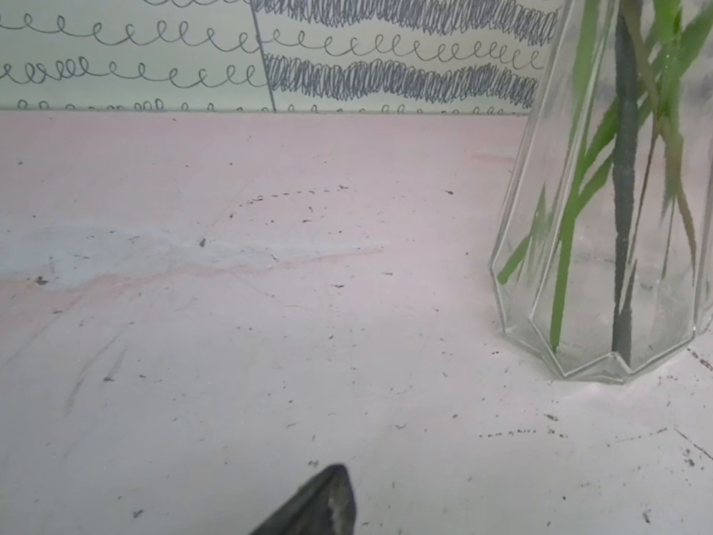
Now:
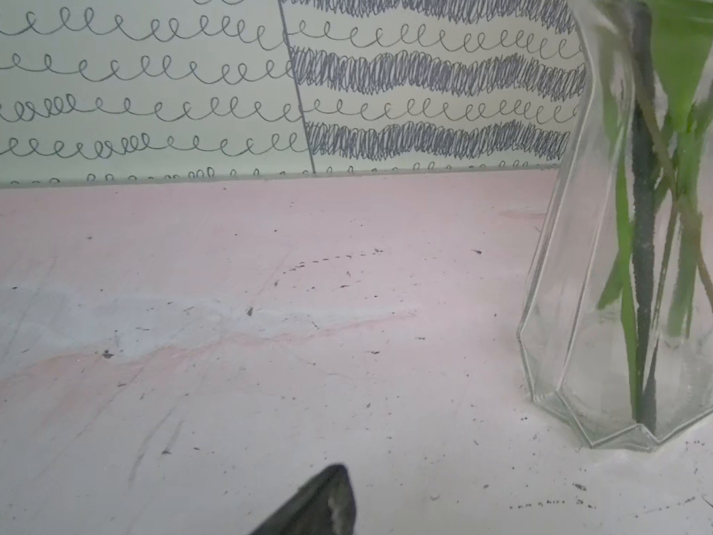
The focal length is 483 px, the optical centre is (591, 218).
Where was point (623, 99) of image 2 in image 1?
[606, 4]
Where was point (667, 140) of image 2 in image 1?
[650, 52]
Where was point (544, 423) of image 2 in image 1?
[516, 357]
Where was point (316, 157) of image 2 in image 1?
[276, 94]
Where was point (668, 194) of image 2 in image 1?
[649, 116]
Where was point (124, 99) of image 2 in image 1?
[57, 16]
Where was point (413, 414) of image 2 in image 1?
[379, 346]
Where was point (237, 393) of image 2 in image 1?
[188, 322]
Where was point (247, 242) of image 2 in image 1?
[199, 173]
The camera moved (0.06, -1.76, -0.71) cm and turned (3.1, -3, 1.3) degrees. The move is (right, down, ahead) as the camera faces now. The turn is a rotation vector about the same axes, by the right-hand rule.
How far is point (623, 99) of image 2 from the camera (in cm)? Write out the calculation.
Match in image 1: (606, 4)
Lens distortion: small, but non-square pixels can throw off triangulation
Depth: about 14.9 cm
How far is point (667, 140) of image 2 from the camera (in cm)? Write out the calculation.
Match in image 1: (650, 52)
Lens distortion: small, but non-square pixels can throw off triangulation
Depth: about 15.1 cm
